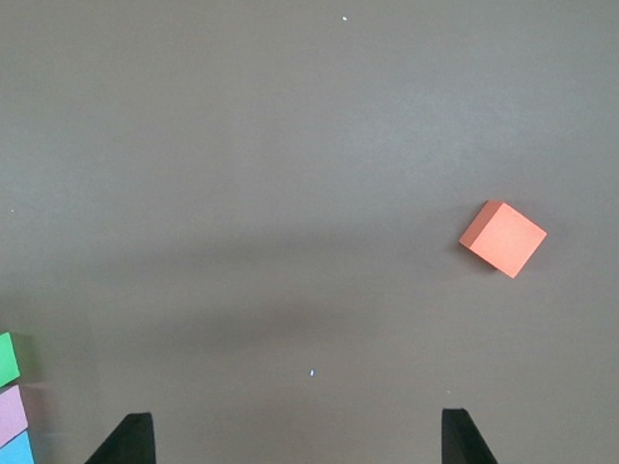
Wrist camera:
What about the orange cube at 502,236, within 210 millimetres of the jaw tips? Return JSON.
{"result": false}
